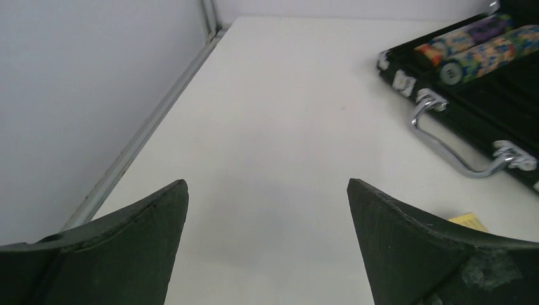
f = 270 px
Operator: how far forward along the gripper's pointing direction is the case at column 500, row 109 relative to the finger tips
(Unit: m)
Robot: Roughly 0.163 m.
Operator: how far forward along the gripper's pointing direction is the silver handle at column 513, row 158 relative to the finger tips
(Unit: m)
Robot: Roughly 0.076 m.
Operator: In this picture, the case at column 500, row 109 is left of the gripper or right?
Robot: Right.
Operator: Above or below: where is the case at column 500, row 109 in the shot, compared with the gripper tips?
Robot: In the shot, the case at column 500, row 109 is above the gripper tips.
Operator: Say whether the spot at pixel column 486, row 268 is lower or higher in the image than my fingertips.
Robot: In the image, the spot at pixel column 486, row 268 appears lower than the fingertips.
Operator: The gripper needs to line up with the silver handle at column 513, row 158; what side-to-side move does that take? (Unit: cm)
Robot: 23.0 cm right, more or less.
